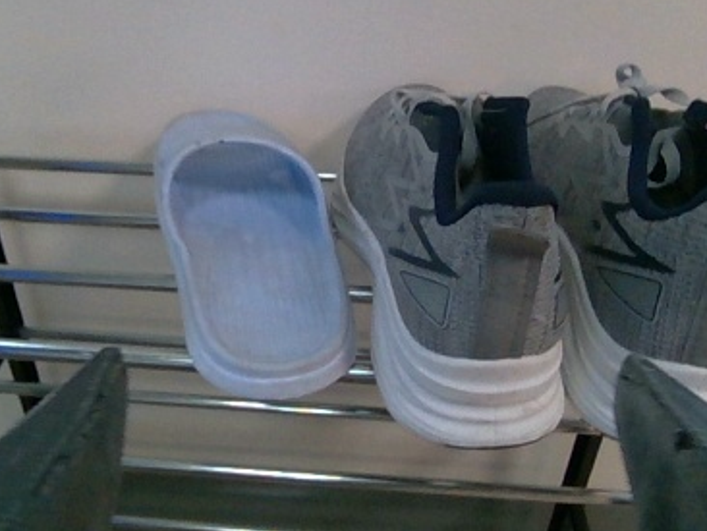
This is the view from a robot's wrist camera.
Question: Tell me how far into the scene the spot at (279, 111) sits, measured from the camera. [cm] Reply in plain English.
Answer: The spot at (279, 111) sits about 53.5 cm away.

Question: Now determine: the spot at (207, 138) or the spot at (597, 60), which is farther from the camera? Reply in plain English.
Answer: I'd go with the spot at (597, 60).

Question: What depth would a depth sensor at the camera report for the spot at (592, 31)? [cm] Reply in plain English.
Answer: 50.0 cm, roughly.

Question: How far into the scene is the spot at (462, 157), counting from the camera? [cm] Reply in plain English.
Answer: Estimated at 37.5 cm.

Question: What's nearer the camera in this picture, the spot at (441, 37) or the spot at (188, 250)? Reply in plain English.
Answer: The spot at (188, 250) is closest.

